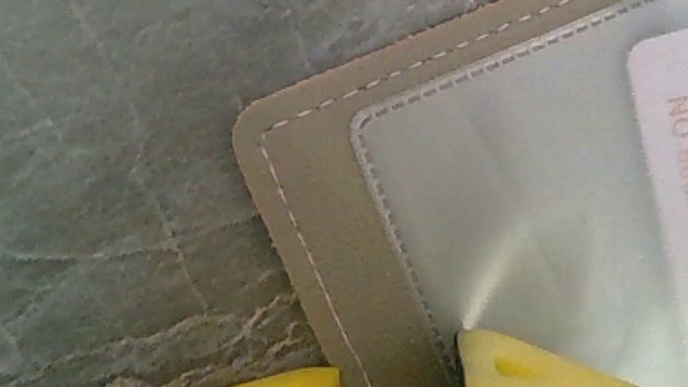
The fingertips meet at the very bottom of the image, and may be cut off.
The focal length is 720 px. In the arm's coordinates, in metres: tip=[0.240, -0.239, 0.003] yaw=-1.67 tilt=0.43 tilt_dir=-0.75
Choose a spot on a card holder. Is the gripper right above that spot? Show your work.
Card holder: at (434, 180)
Where the gripper would land: (392, 369)
Gap right in the picture ~ 0.005 m
Gap up in the picture ~ 0.026 m
Picture right, in the arm's axes = (cos(yaw), sin(yaw)) = (cos(-1.67), sin(-1.67)) = (-0.099, -0.995)
Picture up, in the arm's axes = (-sin(yaw), cos(yaw)) = (0.995, -0.099)
Move = gap right * picture right + gap up * picture up = 0.005 * (-0.099, -0.995) + 0.026 * (0.995, -0.099) = (0.025, -0.008) m
Target = tip + move = (0.240, -0.239) + (0.025, -0.008) = (0.265, -0.247) m
Distance to move = sqrt(0.025**2 + (-0.008)**2) = 0.026 m
Lined up (within 0.02 m)? 0.026 >= 0.02, so no
